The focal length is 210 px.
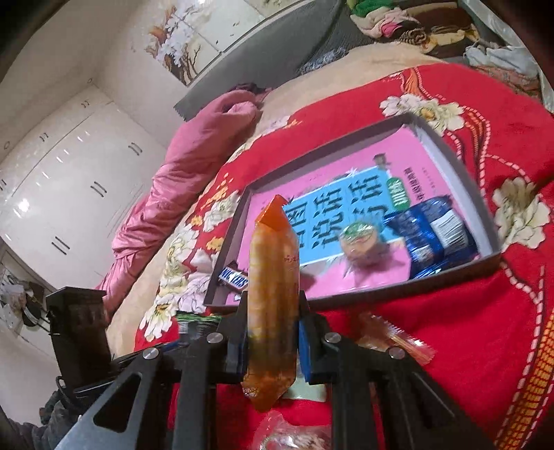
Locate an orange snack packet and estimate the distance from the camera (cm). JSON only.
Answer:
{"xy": [274, 301], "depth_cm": 8.6}

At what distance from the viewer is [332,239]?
0.704ft

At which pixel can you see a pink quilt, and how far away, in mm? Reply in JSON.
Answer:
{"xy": [166, 208], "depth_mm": 692}

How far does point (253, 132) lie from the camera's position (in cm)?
84.4

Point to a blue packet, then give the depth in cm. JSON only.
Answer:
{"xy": [429, 232], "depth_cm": 12.3}

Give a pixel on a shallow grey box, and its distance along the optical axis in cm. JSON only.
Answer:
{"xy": [225, 249], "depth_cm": 29.9}

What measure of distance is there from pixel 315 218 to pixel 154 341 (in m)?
0.343

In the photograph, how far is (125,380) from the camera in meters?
0.046

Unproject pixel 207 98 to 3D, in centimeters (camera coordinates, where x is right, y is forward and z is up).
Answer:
(-68.6, 174.4, 148.7)

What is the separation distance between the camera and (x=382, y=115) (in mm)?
290

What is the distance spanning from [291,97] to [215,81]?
4.487 ft

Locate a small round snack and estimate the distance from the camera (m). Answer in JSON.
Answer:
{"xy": [360, 242], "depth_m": 0.160}

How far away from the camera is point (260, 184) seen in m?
0.360

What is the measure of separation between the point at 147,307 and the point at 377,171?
58.0 cm

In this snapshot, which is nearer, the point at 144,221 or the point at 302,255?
the point at 302,255

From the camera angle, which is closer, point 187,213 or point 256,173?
point 256,173

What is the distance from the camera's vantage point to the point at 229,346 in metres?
0.073

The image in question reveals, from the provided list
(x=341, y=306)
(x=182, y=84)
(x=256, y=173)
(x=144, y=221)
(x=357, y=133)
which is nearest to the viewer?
(x=341, y=306)

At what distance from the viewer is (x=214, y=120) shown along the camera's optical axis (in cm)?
71.3

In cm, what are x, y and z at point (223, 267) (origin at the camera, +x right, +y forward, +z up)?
(-7.0, 28.6, -3.4)

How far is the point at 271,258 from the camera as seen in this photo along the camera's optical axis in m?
0.088

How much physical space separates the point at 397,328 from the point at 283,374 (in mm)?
89
